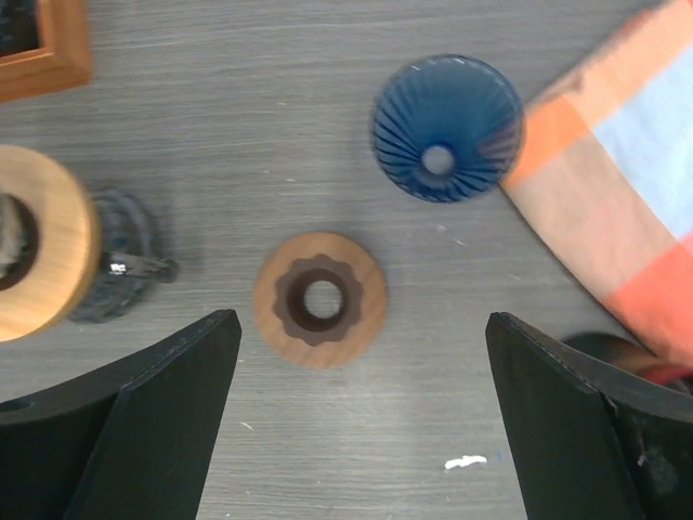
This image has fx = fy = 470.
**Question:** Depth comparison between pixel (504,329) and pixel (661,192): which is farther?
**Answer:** pixel (661,192)

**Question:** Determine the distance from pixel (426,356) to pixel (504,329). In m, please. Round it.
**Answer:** roughly 0.23 metres

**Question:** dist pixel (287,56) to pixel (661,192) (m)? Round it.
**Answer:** roughly 0.30 metres

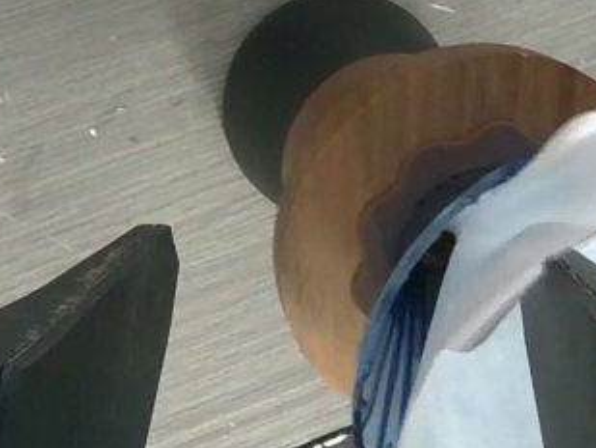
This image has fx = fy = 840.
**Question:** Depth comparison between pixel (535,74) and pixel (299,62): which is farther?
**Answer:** pixel (299,62)

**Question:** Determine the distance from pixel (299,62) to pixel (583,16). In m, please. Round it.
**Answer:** roughly 0.13 metres

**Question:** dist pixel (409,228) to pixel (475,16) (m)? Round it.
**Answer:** roughly 0.17 metres

